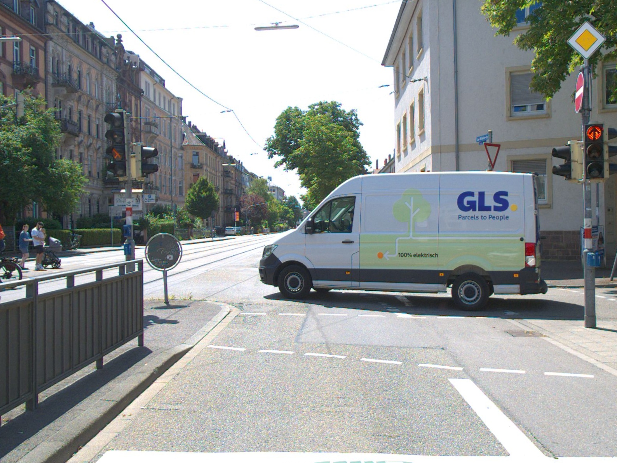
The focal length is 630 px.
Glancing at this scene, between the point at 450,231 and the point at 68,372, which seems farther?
the point at 450,231

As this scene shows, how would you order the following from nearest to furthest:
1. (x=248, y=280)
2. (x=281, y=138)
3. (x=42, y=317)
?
(x=42, y=317) → (x=248, y=280) → (x=281, y=138)

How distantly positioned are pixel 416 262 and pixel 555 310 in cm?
269

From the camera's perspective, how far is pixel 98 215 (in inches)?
2347

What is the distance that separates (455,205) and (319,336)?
14.9 ft

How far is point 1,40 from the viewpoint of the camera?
179 inches

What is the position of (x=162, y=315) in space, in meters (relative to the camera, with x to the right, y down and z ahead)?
(-2.43, 1.33, 10.52)

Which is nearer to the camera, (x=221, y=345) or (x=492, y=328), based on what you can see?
(x=221, y=345)

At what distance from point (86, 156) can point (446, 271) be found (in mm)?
52944

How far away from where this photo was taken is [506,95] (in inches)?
873

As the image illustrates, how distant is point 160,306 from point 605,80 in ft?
55.8

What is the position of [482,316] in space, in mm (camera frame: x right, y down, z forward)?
(3082, 1429, 11009)

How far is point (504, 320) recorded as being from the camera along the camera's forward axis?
10.5m

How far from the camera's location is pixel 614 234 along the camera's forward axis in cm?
2109

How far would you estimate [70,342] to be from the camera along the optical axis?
555 centimetres

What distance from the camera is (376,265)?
12.5 meters

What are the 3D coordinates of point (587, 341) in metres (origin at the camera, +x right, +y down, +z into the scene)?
(3.83, 1.45, 8.50)

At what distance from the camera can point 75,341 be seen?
5.57 m

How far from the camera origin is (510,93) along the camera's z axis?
72.6 feet

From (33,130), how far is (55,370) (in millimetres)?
35162

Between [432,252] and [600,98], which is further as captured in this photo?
[600,98]

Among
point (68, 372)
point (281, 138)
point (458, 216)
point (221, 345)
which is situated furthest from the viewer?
point (281, 138)

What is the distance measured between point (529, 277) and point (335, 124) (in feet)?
169
